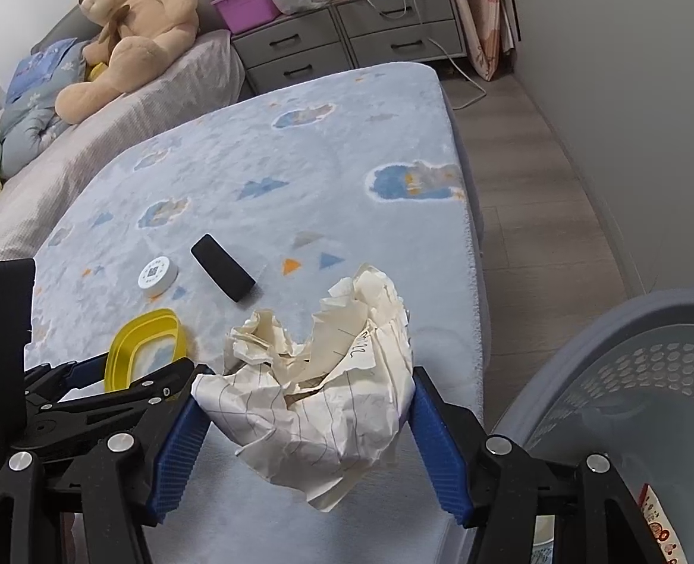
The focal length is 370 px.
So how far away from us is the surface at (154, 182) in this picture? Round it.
0.46 metres
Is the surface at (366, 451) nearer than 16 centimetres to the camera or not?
yes
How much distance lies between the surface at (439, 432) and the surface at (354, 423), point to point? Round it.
0.03 metres
